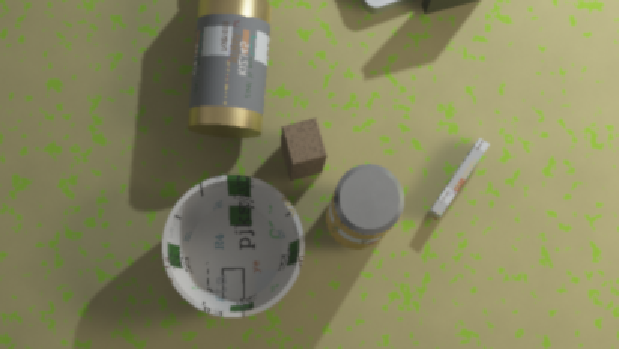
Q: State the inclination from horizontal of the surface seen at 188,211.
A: 78°
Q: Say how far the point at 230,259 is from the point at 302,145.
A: 13cm
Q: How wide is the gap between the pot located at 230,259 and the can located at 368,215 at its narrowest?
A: 2cm
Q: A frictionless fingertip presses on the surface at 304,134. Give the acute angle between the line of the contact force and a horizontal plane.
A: 90°
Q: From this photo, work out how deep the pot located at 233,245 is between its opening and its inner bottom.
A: 6cm
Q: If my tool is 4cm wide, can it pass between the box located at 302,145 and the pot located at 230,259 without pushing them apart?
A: No
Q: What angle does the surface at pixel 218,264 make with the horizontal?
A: 0°
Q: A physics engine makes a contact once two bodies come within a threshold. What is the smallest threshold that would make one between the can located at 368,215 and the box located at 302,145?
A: 2cm
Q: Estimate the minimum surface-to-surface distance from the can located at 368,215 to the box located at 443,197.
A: 3cm
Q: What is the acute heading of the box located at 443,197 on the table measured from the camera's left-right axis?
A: 55°
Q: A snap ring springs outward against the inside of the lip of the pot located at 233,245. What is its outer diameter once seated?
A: 11cm
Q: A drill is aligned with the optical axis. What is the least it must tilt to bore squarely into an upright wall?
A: 82°
